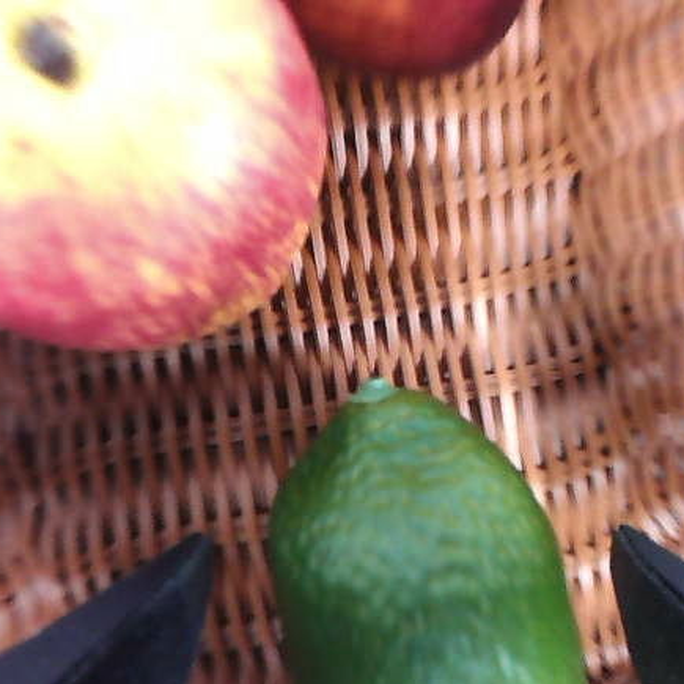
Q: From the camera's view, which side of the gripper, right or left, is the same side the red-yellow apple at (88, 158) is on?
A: left
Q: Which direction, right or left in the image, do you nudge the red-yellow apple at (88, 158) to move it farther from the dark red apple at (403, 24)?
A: left
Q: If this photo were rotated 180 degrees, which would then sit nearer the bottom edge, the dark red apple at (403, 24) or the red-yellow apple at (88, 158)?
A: the dark red apple
